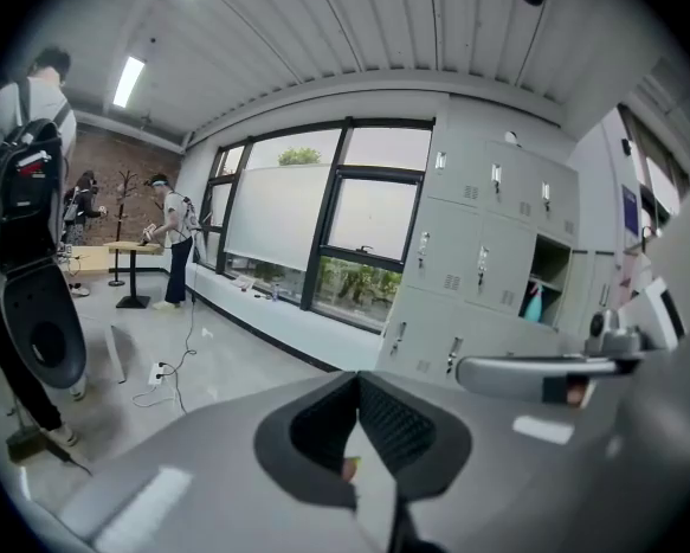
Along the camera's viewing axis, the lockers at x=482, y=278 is 0.69 m out.
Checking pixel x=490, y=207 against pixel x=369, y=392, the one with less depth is pixel x=369, y=392.
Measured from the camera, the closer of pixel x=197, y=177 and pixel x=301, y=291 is pixel x=301, y=291.
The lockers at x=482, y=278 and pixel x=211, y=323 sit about 2.44 m from each other.
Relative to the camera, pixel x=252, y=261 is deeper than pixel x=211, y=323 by 0.42 m.
